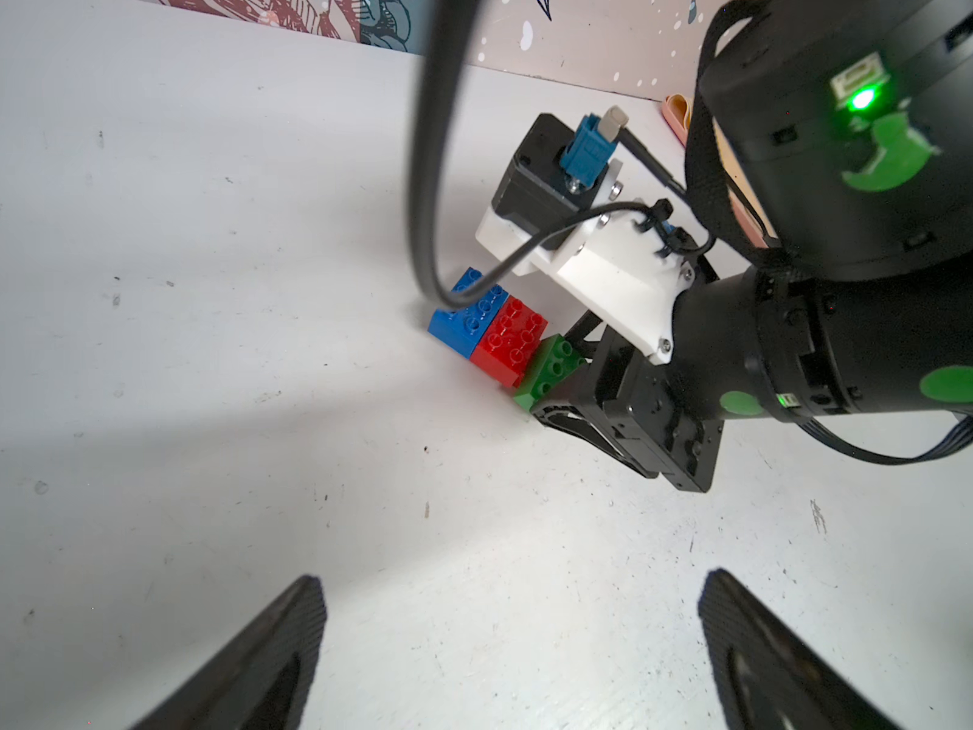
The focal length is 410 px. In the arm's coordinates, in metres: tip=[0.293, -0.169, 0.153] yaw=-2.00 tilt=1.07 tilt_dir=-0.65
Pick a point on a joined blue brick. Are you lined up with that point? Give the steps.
Joined blue brick: at (460, 328)
Spot straight below the gripper: (403, 611)
Offset right in the image ≈ 0.012 m
Offset up in the image ≈ 0.151 m
Image right, in the arm's axes = (cos(yaw), sin(yaw)) = (cos(-2.00), sin(-2.00)) = (-0.416, -0.909)
Image up, in the arm's axes = (-sin(yaw), cos(yaw)) = (0.909, -0.416)
Move = offset right × image right + offset up × image up = 0.012 × (-0.416, -0.909) + 0.151 × (0.909, -0.416) = (0.132, -0.074) m
New position = tip + move = (0.293, -0.169) + (0.132, -0.074) = (0.425, -0.243) m
Distance to move = √(0.132² + (-0.074)²) = 0.151 m
Lined up (within 0.02 m)? 0.151 ≥ 0.02, so no
